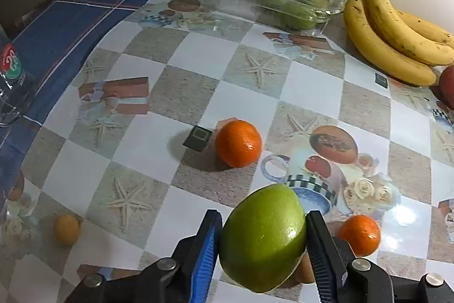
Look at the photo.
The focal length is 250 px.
breadth of the large green fruit near (262, 251) - 4 cm
